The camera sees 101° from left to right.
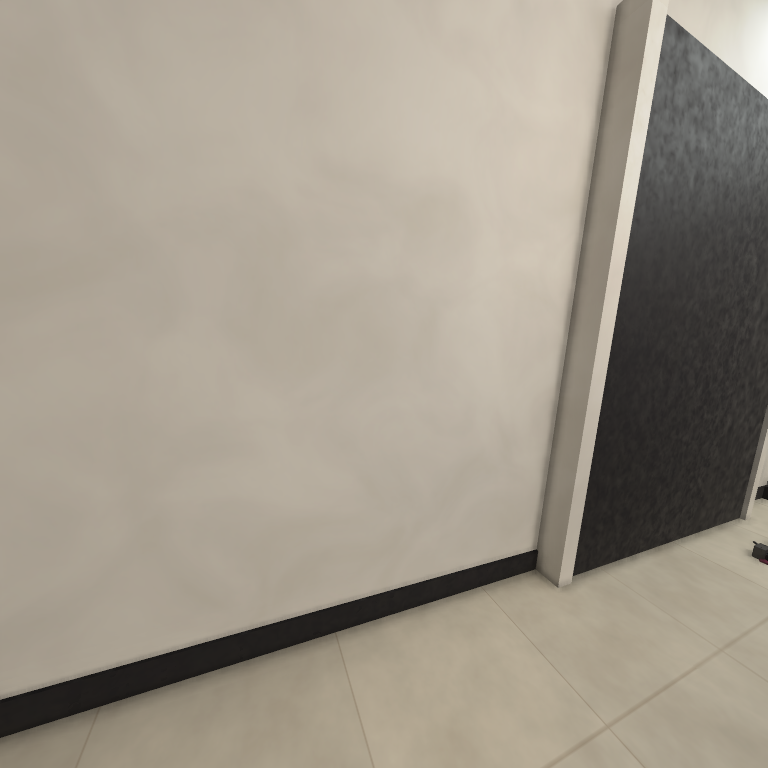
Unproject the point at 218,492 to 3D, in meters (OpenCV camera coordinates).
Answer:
(-0.436, 0.286, 0.825)

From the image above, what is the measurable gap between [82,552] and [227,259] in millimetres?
764

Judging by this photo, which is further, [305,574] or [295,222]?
[305,574]

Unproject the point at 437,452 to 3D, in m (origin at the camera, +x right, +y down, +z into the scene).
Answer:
(0.185, 0.237, 1.083)

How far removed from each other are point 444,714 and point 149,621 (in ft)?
2.634

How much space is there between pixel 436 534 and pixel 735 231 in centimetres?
188.9

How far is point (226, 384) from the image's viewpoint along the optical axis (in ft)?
2.598

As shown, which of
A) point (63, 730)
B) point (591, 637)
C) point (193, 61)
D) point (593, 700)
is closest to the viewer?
point (193, 61)

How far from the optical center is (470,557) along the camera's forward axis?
48.20 inches

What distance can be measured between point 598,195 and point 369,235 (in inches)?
35.53

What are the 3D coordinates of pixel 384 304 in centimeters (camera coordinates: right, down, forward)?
(0.1, -23.4, 92.3)

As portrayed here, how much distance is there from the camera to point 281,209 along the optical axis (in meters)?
0.779

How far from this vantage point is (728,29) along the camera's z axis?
1.333 m

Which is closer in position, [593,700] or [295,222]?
[295,222]

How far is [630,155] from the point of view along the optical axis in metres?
1.055

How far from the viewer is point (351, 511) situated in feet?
3.240

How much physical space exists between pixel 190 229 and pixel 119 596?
903mm

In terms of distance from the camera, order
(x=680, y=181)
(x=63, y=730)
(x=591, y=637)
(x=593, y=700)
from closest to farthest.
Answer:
(x=63, y=730)
(x=593, y=700)
(x=591, y=637)
(x=680, y=181)

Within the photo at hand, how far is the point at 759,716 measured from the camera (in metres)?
0.861

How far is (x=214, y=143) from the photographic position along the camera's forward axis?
0.706 m

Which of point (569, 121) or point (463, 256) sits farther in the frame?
point (569, 121)

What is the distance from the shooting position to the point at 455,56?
0.890 metres

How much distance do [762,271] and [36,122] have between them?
2.740 meters
